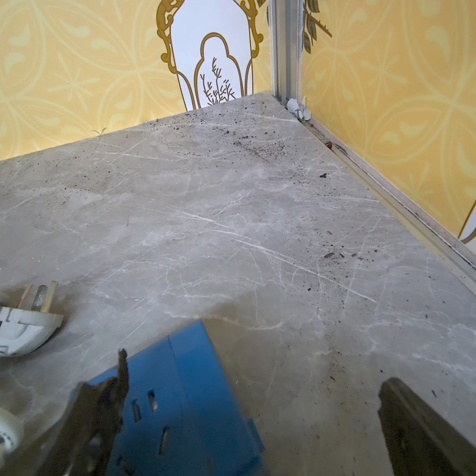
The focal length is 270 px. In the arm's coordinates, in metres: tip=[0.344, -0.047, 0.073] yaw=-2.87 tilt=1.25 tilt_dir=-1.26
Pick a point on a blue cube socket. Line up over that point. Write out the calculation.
Blue cube socket: at (187, 392)
Going straight down, the gripper lands at: (260, 436)
Gap right in the image ≈ -0.023 m
Gap up in the image ≈ 0.001 m
Image right, in the arm's axes = (cos(yaw), sin(yaw)) = (cos(-2.87), sin(-2.87)) = (-0.963, -0.268)
Image up, in the arm's axes = (-sin(yaw), cos(yaw)) = (0.268, -0.963)
Move = gap right × image right + gap up × image up = -0.023 × (-0.963, -0.268) + 0.001 × (0.268, -0.963) = (0.022, 0.005) m
New position = tip + move = (0.344, -0.047) + (0.022, 0.005) = (0.366, -0.042) m
Length of the move = √(0.022² + 0.005²) = 0.023 m
Lined up to begin with (within 0.02 m)? 0.023 ≥ 0.02, so no
